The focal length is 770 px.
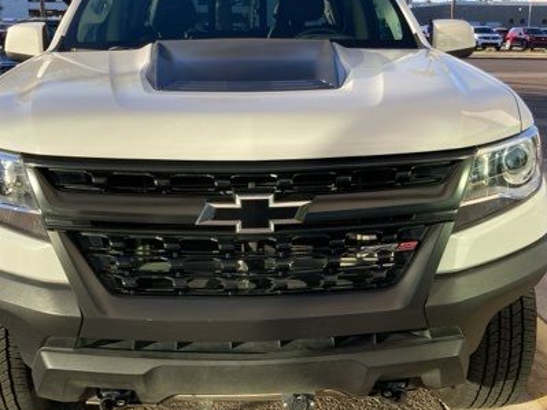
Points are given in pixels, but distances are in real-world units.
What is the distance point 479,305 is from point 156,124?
3.61 ft

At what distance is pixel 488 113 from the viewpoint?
2.45 meters

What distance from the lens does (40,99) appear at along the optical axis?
241 centimetres

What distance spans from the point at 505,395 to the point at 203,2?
2.37 m

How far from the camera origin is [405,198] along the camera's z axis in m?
2.26

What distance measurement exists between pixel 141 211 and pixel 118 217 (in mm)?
69

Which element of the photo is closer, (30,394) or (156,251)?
(156,251)

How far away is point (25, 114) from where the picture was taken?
2318 millimetres

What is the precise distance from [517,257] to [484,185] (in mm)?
251

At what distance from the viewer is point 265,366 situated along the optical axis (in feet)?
7.39

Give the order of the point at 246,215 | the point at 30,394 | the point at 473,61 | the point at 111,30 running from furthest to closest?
1. the point at 473,61
2. the point at 111,30
3. the point at 30,394
4. the point at 246,215

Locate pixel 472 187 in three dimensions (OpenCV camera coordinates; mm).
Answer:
(603, -54, 2351)

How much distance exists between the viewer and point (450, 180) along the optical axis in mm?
2311

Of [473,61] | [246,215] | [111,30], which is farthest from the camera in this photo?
[473,61]

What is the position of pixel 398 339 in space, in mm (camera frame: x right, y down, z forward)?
(374, 403, 2308)

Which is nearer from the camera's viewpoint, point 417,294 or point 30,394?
point 417,294

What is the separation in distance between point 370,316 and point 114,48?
1.89 metres

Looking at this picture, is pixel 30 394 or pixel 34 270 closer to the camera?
pixel 34 270

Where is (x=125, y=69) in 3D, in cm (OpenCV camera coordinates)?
(-54, -49, 282)

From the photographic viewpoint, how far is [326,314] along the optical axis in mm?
2212

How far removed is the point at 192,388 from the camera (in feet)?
7.49

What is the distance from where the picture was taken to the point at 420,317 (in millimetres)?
2270

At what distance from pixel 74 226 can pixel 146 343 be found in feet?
1.31
